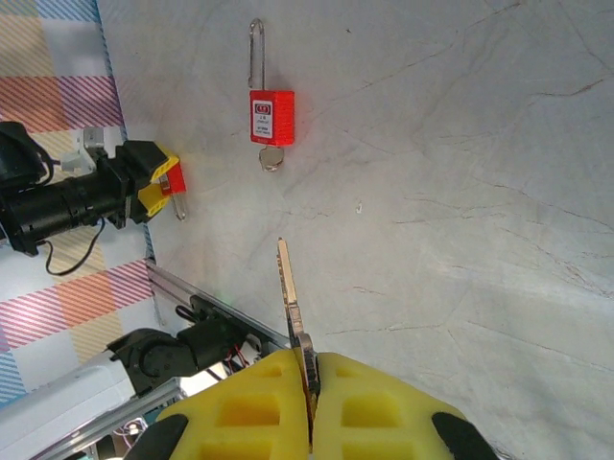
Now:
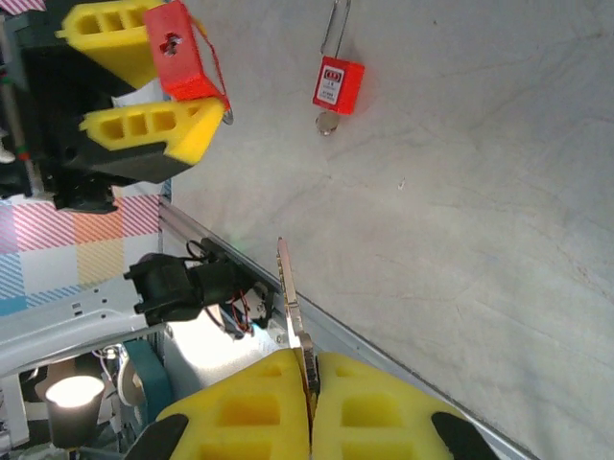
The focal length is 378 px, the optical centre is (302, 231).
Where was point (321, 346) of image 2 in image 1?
hidden
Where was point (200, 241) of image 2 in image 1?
[188, 300]
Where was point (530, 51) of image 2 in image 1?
[450, 37]
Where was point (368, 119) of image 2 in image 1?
[311, 145]
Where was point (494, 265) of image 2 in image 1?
[476, 280]
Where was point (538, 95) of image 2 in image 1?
[472, 83]
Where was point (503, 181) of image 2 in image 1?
[460, 184]
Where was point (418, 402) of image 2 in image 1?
on the gripper
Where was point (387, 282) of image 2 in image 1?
[371, 314]
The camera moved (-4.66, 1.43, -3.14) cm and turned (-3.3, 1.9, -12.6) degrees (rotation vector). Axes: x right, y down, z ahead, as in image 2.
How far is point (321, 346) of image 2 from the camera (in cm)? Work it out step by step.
In image 1: hidden, so can't triangulate
Depth by eye ≈ 44.3 cm
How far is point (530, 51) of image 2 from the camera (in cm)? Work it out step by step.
In image 1: (450, 37)
Lens distortion: small
With the camera's turn undone = (450, 37) rotated by (3.3, -1.9, 12.6) degrees = (481, 49)
Disparity in x = 481 - 530 = -49 px
Pixels from centre = 481 - 302 = 179 px
Depth = (focal length × move right - pixels from centre × move ahead) / disparity = (378 × (-4.66) - 179 × (-3.14)) / (-49) = (-1761.48 - (-562.06)) / (-49) = -1199.42 / (-49) = 24.5 cm
